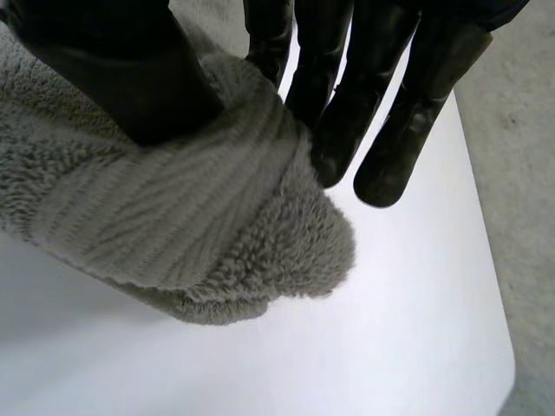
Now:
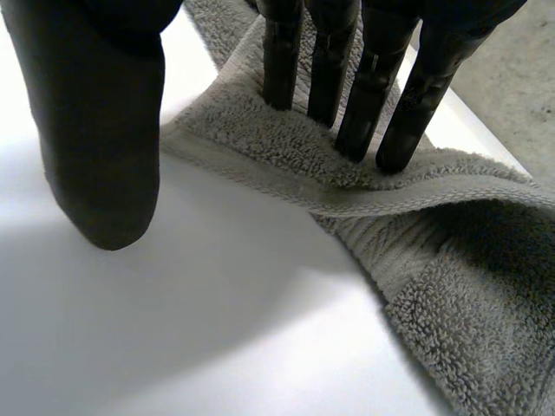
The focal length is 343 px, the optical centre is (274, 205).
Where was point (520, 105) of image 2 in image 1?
[495, 105]
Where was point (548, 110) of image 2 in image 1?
[513, 119]
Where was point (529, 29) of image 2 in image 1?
[538, 33]
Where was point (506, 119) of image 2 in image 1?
[478, 113]
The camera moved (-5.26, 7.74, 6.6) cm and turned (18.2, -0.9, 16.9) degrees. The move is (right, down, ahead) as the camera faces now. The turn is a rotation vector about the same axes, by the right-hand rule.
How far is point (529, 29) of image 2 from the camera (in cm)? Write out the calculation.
Match in image 1: (538, 33)
Lens distortion: small
With the camera's turn undone = (538, 33) rotated by (-18.2, 0.9, -16.9) degrees = (473, 92)
Shift in y = 92 - 29 = 63 px
Pixels from centre = 92 - 205 = -113 px
Depth = (focal length * move down - pixels from centre * move ahead) / shift = (343 * 7.74 - (-113) * 6.6) / 63 = (2654.82 - (-745.8)) / 63 = 3400.62 / 63 = 54.0 cm
